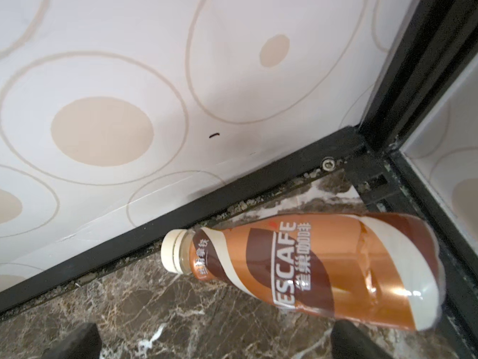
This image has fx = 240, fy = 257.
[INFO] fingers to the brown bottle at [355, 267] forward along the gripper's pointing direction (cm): 2.9
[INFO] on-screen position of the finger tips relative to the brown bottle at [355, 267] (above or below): below
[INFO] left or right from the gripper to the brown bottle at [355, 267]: right
